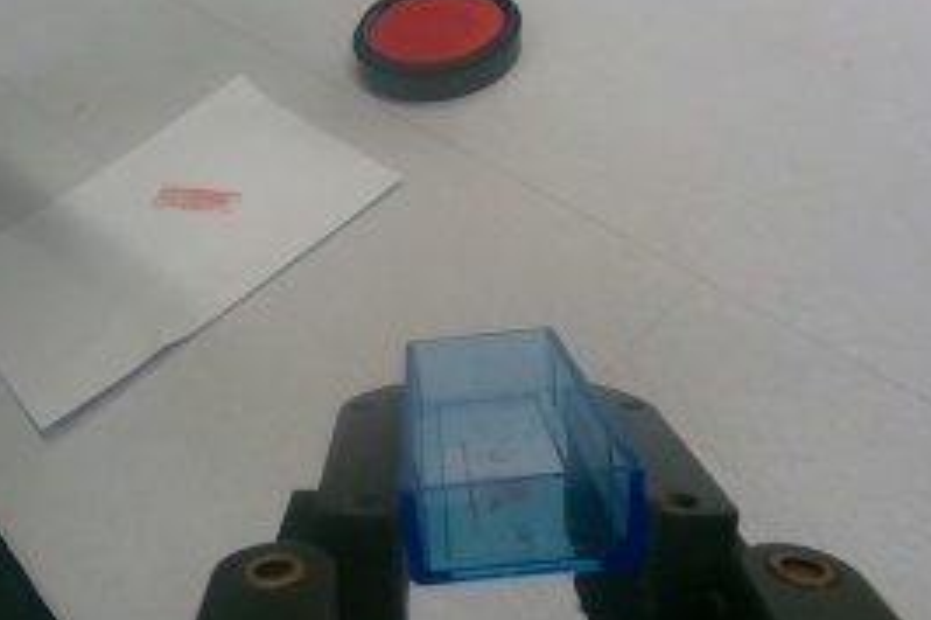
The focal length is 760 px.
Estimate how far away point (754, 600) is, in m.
0.07
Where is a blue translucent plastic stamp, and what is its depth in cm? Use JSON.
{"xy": [519, 502], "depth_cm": 7.7}
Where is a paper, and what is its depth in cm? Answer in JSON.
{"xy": [131, 260], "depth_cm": 27.3}
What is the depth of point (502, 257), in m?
0.25
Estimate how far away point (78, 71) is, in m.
0.35
